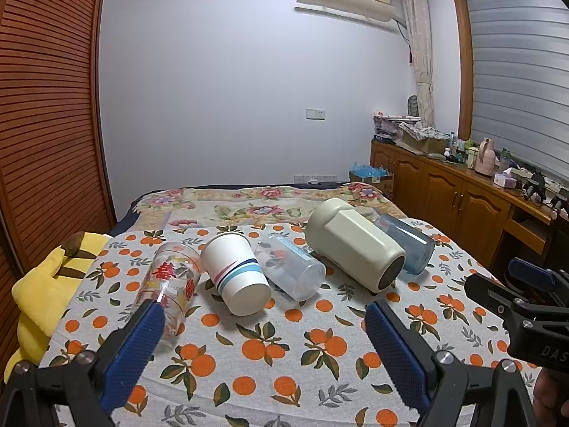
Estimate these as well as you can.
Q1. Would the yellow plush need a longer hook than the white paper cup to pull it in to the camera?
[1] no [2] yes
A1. [2] yes

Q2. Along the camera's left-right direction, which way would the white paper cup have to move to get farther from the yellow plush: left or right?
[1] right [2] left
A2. [1] right

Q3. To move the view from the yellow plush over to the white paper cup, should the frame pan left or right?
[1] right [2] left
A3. [1] right

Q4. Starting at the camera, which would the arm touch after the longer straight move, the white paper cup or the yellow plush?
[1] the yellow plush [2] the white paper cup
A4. [1] the yellow plush

